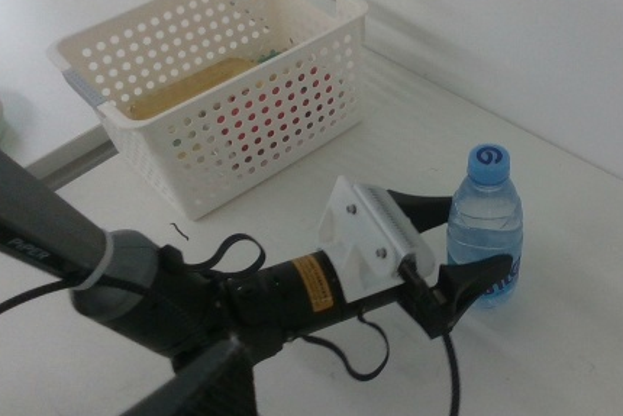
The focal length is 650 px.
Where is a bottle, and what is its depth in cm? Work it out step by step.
Position in the image: (484, 221)
Edge pixels: (448, 226), (522, 226)
Size in pixels = 522 - 448 = 74 px
True size ≈ 6.0 cm
Depth = focal length * true size / size in pixels = 650 * 6.0 / 74 = 52.7 cm
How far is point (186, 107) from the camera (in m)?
0.553
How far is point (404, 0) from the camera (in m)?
0.762
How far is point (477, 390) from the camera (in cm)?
53.4
